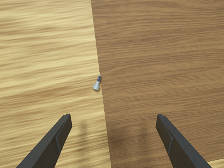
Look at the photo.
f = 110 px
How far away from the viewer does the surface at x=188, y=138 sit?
From the viewpoint of this photo, the surface at x=188, y=138 is 23.6 cm away.
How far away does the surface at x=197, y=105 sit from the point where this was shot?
Along the camera's viewing axis, the surface at x=197, y=105 is 22.4 cm out.
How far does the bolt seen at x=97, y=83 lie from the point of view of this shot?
The bolt seen at x=97, y=83 is at a depth of 18.2 cm.
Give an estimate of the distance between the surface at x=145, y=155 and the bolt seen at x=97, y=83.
The actual distance between the surface at x=145, y=155 and the bolt seen at x=97, y=83 is close to 18.0 cm.
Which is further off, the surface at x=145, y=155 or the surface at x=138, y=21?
Depth comparison of the surface at x=145, y=155 and the surface at x=138, y=21: the farther is the surface at x=145, y=155.
